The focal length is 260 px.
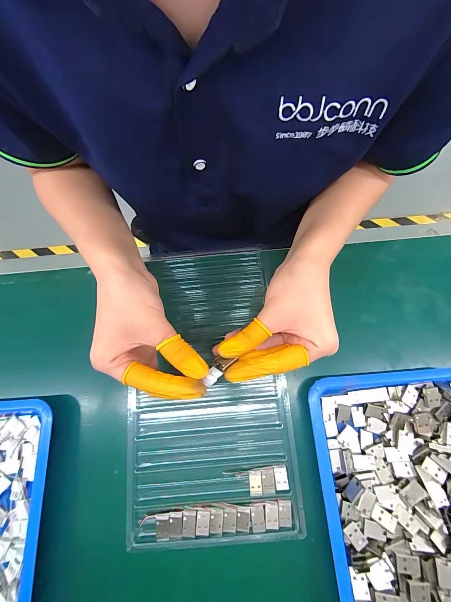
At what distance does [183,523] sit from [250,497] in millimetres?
65

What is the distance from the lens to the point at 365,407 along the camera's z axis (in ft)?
0.838

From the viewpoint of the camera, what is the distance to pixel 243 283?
317mm

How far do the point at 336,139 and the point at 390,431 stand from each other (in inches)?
10.35

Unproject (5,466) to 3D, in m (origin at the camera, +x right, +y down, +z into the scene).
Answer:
(-0.215, 0.162, 0.253)

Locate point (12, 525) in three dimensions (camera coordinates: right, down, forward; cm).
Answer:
(-19.6, 20.6, 23.8)

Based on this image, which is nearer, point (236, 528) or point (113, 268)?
point (113, 268)

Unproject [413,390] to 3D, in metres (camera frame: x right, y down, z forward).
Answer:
(0.180, 0.085, 0.248)

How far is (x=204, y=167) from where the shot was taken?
0.217 metres

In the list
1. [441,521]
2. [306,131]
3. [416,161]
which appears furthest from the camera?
[416,161]

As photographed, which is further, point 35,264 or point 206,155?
point 35,264

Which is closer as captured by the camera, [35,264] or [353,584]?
[353,584]

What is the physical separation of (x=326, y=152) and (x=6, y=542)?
0.444 m

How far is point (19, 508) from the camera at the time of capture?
24.1 cm

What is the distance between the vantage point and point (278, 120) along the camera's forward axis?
186 millimetres

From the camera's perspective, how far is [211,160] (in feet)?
0.694

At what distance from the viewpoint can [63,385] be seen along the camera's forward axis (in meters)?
0.298

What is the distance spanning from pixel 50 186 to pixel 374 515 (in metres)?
0.450

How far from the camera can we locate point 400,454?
23.8 centimetres

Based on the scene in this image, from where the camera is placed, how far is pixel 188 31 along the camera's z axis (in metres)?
0.144

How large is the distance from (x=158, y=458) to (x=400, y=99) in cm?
35.9

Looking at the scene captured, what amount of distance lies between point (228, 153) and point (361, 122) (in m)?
0.102

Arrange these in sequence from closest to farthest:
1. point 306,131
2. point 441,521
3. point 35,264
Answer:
point 306,131, point 441,521, point 35,264
